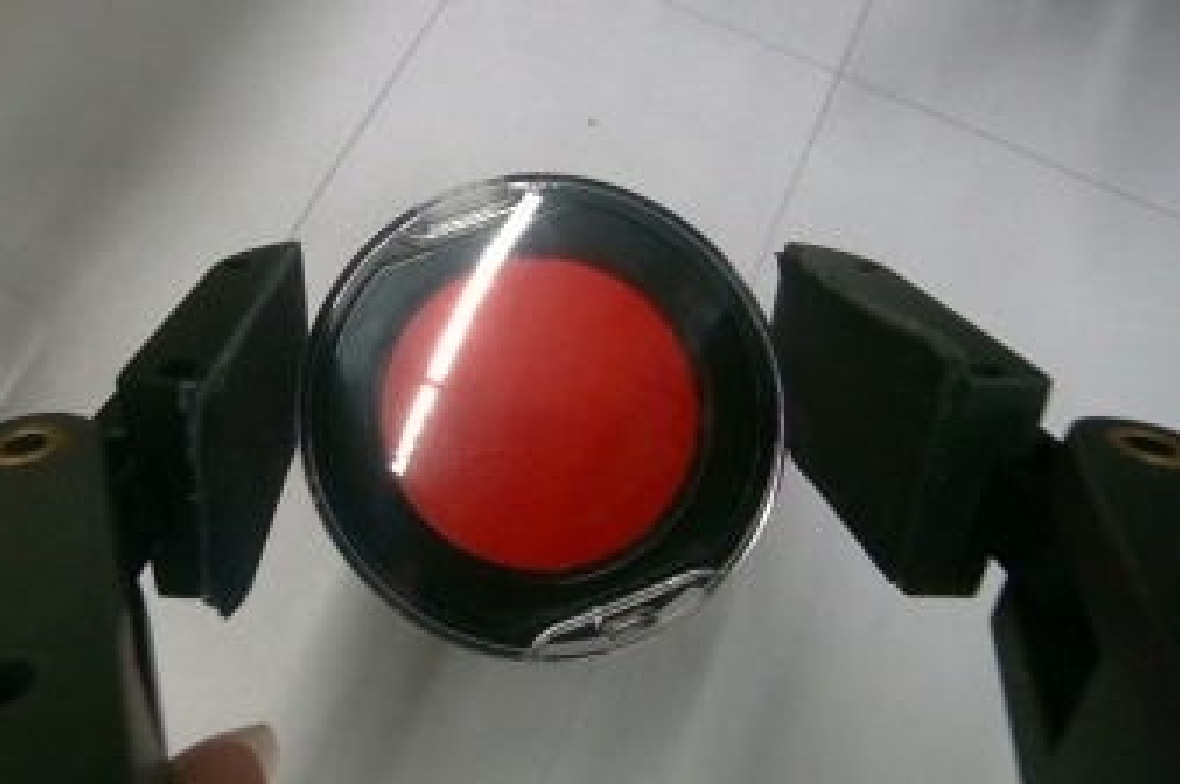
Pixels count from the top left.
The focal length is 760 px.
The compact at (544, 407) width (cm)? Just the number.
6
